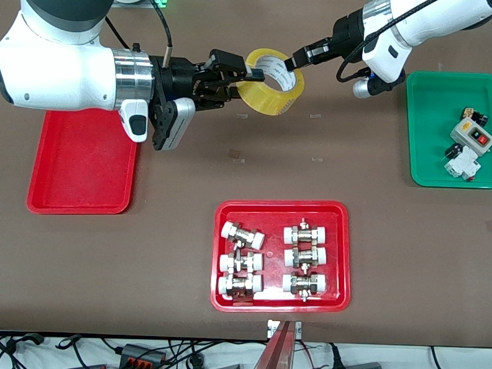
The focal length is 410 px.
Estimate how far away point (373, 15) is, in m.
0.562
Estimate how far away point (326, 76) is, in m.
1.189
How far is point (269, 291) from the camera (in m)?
0.992
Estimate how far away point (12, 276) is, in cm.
100.6
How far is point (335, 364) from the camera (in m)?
0.946
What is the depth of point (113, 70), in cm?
54.6
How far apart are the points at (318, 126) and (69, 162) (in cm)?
68.8
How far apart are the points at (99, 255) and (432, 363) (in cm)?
85.2
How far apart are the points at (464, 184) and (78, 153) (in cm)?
104.1
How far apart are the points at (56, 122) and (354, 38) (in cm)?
93.6
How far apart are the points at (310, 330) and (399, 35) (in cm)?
72.1
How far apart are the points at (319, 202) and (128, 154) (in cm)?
53.3
